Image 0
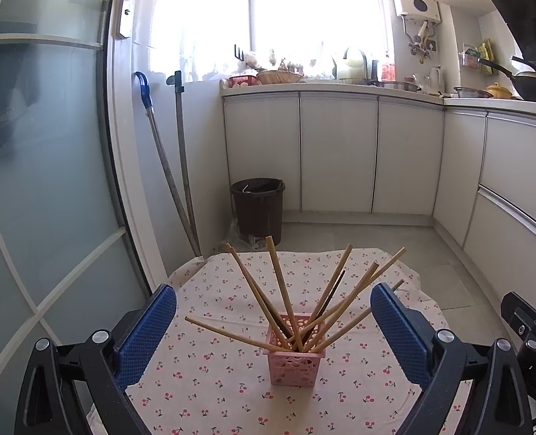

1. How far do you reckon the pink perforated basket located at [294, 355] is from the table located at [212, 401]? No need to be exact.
Roughly 16 cm.
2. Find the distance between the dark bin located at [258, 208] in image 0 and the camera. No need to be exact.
106 cm or so.
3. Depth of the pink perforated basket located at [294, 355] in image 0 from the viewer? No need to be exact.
The depth is 26 cm.
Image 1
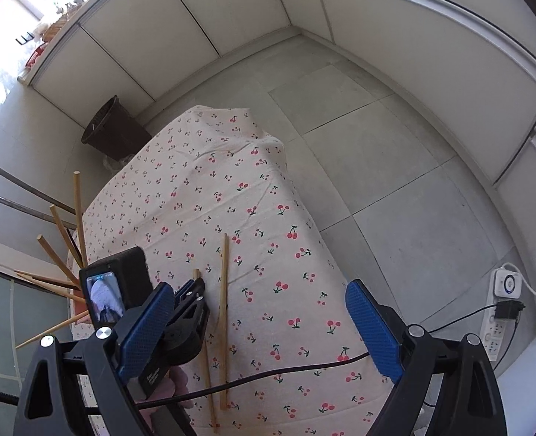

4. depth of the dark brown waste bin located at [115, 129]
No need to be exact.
The camera is 76 cm from the dark brown waste bin located at [115, 129].
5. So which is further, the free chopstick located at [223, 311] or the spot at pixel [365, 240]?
The spot at pixel [365, 240] is more distant.
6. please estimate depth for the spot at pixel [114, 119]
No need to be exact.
That's 74 cm.
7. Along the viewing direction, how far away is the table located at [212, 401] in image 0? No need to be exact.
The table located at [212, 401] in image 0 sits about 28 cm away.
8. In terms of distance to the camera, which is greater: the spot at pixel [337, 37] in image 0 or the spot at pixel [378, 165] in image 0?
The spot at pixel [337, 37] in image 0, by depth.
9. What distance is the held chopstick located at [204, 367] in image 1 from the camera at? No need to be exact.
That's 24 cm.
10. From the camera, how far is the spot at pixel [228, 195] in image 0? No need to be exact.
Roughly 132 cm from the viewpoint.
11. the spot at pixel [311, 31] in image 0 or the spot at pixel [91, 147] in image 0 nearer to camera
That would be the spot at pixel [91, 147] in image 0.
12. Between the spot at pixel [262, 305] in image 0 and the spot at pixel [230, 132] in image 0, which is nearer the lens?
The closer one is the spot at pixel [262, 305] in image 0.
